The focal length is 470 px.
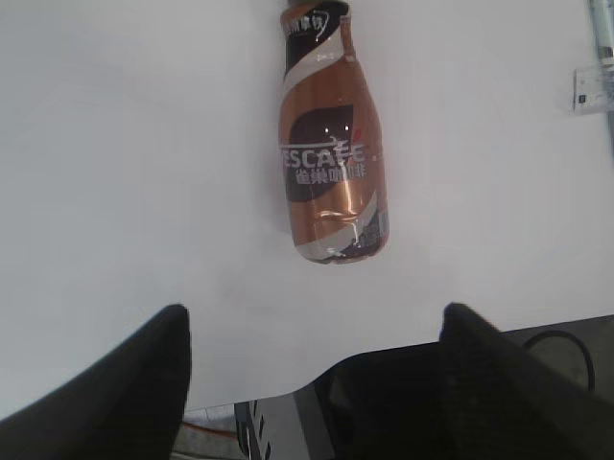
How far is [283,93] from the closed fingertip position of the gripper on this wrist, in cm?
17.0

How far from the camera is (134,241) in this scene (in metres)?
0.297

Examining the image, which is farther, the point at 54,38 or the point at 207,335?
the point at 207,335

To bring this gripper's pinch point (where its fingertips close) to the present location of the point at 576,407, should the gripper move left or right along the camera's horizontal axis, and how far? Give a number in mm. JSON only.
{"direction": "right", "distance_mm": 39}

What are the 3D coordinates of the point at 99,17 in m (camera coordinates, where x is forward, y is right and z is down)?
(0.262, -0.115, -0.108)

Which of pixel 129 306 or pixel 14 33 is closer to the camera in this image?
pixel 14 33

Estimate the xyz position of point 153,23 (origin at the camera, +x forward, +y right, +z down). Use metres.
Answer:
(0.268, -0.087, -0.107)

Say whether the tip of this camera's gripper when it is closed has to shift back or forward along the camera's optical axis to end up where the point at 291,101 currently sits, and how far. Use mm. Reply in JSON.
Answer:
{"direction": "forward", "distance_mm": 131}

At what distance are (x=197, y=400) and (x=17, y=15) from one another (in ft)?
0.865

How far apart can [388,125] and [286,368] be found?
18.6 cm

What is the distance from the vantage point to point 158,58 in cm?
27.2

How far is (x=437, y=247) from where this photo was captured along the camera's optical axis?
33.5 centimetres

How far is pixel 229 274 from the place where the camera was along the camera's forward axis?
1.031ft

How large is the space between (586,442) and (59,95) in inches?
11.36

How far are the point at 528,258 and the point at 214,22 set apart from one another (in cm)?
27.1

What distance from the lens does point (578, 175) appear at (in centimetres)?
33.8

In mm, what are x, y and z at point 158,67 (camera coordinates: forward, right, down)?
(274, -86, -85)

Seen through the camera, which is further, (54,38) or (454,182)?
(454,182)

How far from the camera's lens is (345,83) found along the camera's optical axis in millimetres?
245

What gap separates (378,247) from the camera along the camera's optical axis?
0.270 m

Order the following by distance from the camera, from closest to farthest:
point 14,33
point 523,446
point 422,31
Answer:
point 523,446, point 14,33, point 422,31

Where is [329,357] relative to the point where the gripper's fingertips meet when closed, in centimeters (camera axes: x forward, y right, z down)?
(22.5, 1.3, 7.4)

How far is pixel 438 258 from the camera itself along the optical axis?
33.8cm

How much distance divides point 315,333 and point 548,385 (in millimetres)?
266

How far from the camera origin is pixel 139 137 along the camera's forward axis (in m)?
0.282

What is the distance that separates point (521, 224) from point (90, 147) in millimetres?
292

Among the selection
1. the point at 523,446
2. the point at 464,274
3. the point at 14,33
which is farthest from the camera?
the point at 464,274
